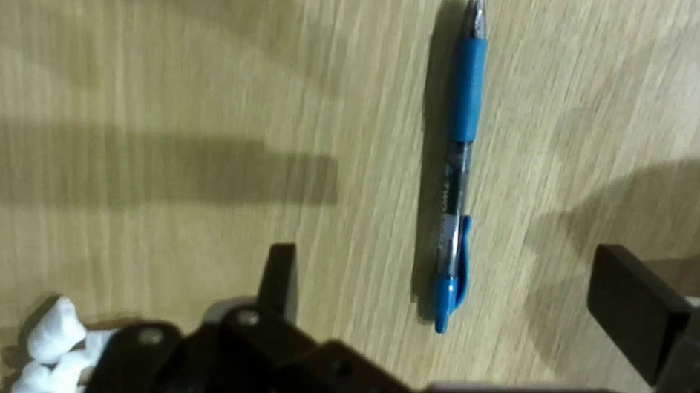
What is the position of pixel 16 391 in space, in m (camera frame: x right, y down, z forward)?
(-0.149, 0.087, 0.240)

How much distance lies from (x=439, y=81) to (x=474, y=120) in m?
0.02

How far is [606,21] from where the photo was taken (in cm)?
20.4

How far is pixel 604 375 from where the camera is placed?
0.25m

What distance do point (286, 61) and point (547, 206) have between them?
12.1 cm

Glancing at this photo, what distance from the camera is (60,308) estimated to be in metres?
0.23

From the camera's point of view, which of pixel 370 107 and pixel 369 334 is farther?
pixel 369 334

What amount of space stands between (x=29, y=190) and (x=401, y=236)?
15.5 centimetres

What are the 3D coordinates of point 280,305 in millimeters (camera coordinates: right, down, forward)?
(-16, 25, 125)

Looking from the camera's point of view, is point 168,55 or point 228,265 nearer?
point 168,55

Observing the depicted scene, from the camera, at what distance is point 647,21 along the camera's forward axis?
0.20 meters

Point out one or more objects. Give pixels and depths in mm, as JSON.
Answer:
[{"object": "slim pen", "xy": [458, 164], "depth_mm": 211}]

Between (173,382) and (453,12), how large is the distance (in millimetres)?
160

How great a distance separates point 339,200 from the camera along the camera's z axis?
0.735 feet

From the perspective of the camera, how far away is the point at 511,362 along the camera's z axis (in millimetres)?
251

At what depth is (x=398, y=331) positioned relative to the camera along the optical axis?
0.805ft

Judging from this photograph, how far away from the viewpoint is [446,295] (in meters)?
0.23
